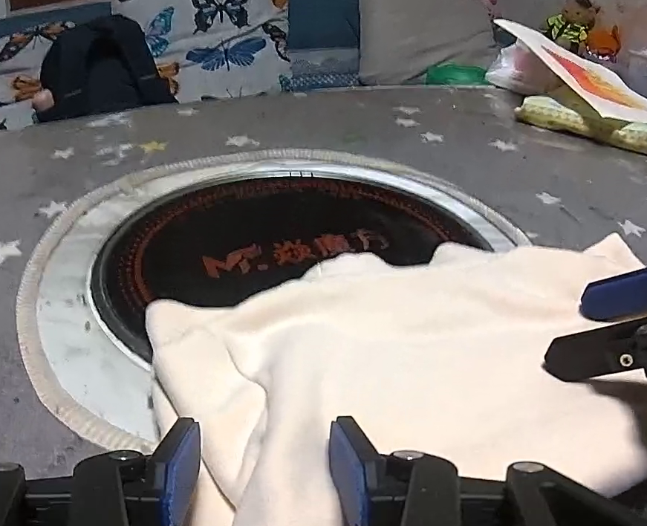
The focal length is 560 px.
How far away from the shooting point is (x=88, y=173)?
408 mm

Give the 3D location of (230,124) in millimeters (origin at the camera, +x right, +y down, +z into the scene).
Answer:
(-87, -133, 513)

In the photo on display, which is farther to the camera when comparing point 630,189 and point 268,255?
point 630,189

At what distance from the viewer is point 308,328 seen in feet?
0.729

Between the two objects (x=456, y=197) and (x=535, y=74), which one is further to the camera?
(x=535, y=74)

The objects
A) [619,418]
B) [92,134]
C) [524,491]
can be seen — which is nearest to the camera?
[524,491]

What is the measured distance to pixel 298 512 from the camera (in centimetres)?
14.1

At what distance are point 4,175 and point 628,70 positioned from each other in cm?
169.3

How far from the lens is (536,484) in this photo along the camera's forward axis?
8.7 centimetres

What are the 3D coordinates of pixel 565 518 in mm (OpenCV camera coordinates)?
(42, 41, 79)

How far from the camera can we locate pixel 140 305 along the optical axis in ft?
0.892

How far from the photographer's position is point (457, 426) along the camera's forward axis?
185 mm

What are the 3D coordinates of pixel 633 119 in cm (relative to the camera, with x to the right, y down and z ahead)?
(35.9, -16.6, 54.9)

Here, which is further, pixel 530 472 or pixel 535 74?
pixel 535 74

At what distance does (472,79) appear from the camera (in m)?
1.790

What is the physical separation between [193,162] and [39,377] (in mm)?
253

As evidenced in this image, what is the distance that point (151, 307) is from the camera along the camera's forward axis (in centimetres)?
24.7

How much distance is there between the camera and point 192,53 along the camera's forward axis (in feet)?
5.443

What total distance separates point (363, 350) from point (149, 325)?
95 millimetres

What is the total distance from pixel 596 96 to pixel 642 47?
1.478 metres

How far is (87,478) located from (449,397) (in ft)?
0.469

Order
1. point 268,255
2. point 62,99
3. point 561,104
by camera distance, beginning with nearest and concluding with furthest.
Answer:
1. point 268,255
2. point 561,104
3. point 62,99

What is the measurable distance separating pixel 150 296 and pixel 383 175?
0.719 ft
